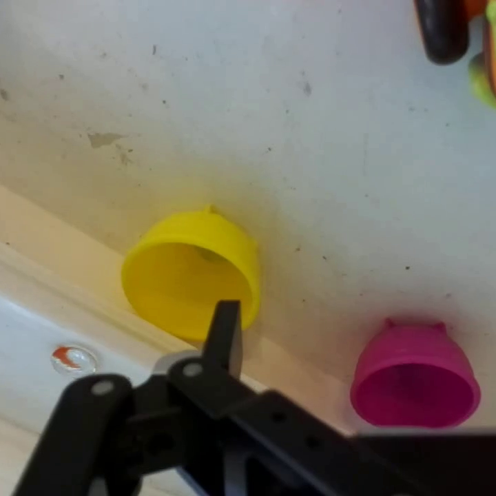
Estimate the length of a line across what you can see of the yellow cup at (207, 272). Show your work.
True size ≈ 5.9 cm
Endpoints: (125, 292), (257, 261)
Apparent size = √((257 - 125)² + (292 - 261)²) = 136 px
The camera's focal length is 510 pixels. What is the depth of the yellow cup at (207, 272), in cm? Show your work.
Distance from the camera = focal length · true size / apparent size = 510 · 5.9 / 136 = 22.1 cm
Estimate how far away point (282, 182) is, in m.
0.212
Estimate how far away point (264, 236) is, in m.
0.231
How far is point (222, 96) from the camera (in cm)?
19.1
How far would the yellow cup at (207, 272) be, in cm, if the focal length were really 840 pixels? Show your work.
Distance from the camera = focal length · true size / apparent size = 840 · 5.9 / 136 = 36.4 cm
